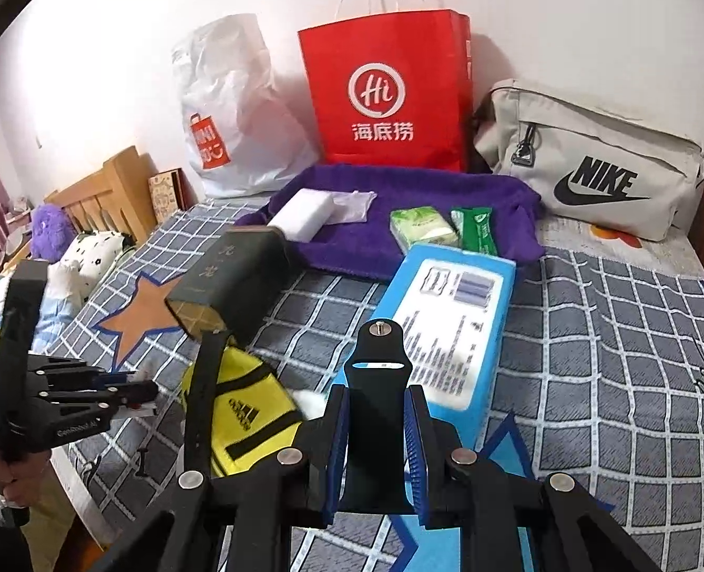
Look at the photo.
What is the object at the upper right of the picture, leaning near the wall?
It is a pale beige Nike bag with a black logo.
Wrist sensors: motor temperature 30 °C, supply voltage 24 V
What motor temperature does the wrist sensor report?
The motor temperature is 30 °C.
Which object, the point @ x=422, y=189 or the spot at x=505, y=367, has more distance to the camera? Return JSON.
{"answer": "point @ x=422, y=189"}
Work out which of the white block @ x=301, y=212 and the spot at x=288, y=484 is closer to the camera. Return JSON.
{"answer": "spot at x=288, y=484"}
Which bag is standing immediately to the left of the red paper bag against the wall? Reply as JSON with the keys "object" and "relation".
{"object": "white plastic bag", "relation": "left of the red paper bag"}
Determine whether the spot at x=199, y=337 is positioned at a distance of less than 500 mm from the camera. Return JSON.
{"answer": true}
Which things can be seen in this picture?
In view are a white plastic bag, a red paper bag, a beige Nike bag, a purple cloth-like item with small packets on it, a dark box, a blue and white box, a yellow and black Adidas item, a checked cloth with stars, and black gripper parts.
